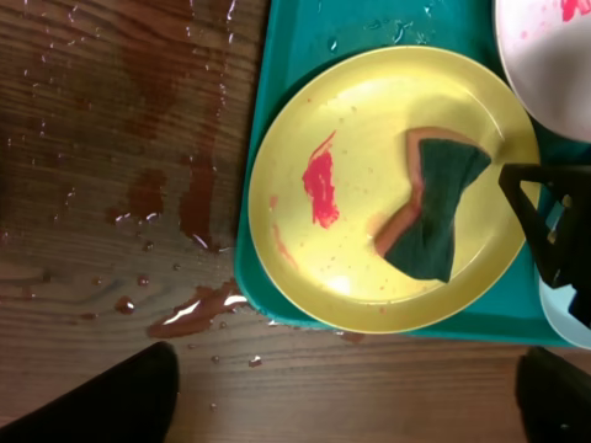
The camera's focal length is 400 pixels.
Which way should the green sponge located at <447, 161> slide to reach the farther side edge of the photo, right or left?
left
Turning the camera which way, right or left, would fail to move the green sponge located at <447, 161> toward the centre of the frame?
left
